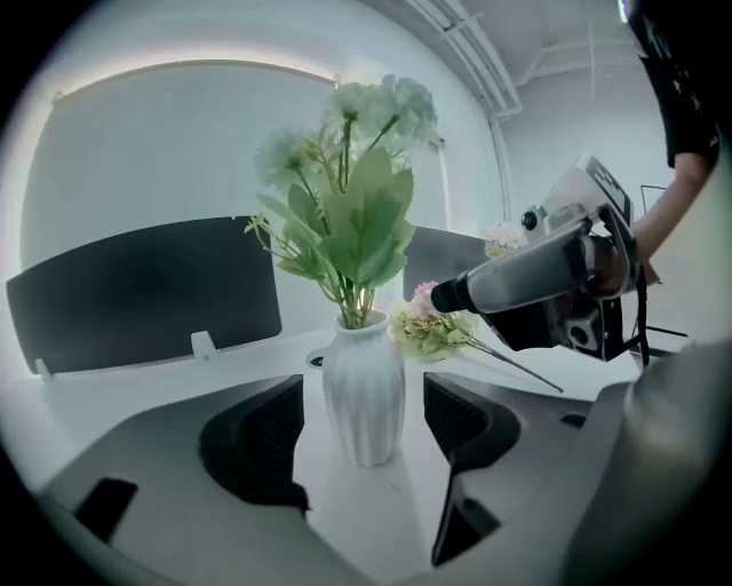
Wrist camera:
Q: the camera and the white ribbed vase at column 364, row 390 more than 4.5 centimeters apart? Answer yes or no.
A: Yes.
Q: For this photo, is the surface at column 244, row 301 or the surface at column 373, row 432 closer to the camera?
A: surface at column 373, row 432
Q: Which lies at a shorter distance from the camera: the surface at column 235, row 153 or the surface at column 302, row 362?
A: surface at column 302, row 362
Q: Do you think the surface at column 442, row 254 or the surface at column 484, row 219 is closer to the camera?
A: surface at column 442, row 254
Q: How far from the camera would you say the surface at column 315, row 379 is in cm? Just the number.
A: 22.5
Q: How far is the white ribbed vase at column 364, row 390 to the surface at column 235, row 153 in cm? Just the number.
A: 62.9
